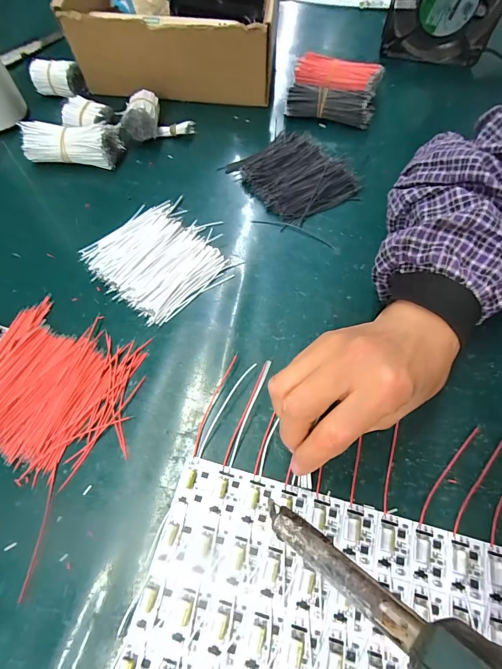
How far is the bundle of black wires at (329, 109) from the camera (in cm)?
39.8
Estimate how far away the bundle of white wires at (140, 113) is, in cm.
38.3
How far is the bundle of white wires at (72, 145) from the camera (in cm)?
36.6
